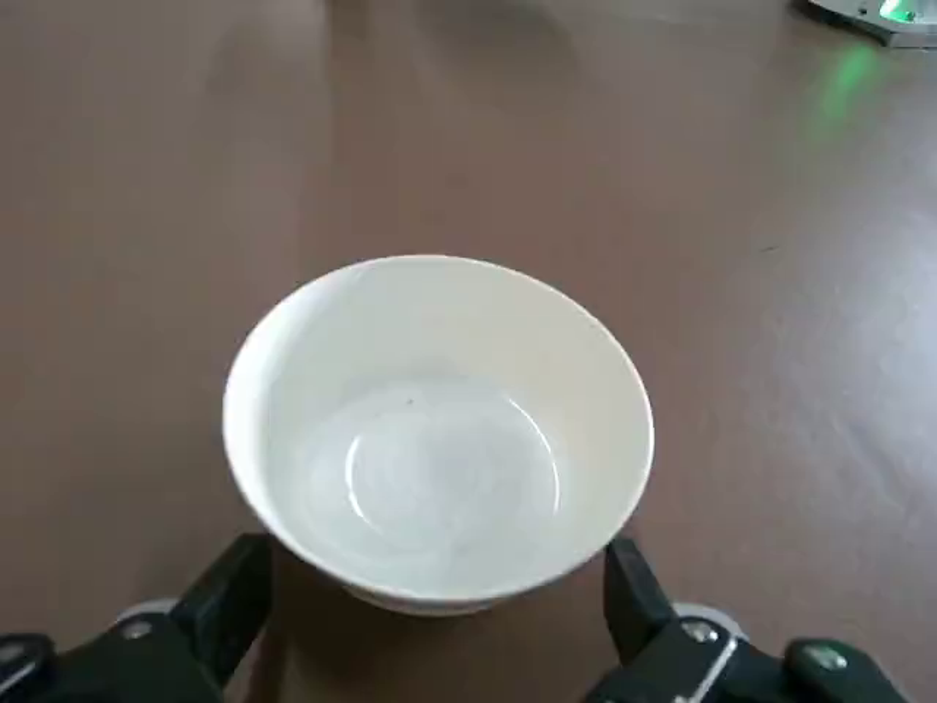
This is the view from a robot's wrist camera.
The alignment correction needed for the bowl seen at (437, 441) in the tool frame is 0.005 m left and 0.016 m up.
The along-axis distance from the fingertips to the bowl seen at (437, 441) works out to 0.046 m.
